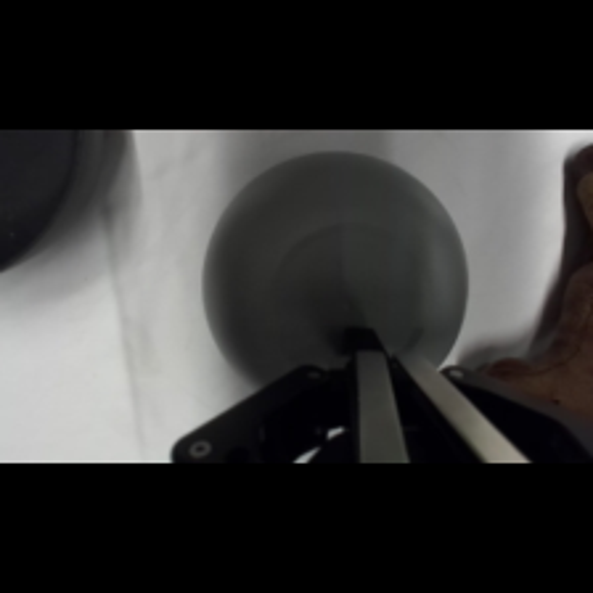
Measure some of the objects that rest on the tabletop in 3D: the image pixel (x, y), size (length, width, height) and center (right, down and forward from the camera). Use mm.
1. gray bowl: [319, 247]; [152, 121, 69]; [20, -21, 189] mm

